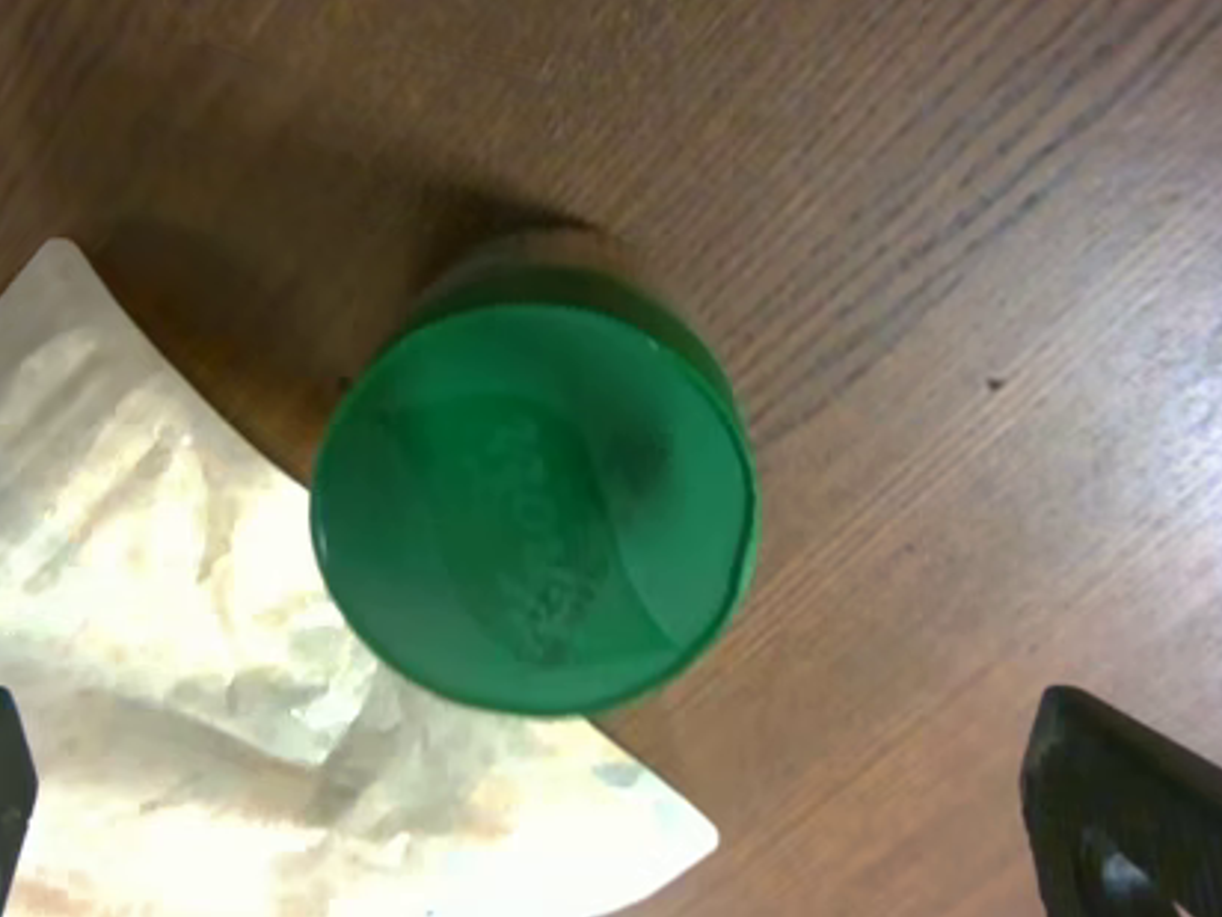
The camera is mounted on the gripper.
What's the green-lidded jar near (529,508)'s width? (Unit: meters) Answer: Approximately 0.06 meters.
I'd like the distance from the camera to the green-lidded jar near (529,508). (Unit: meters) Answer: Around 0.14 meters.
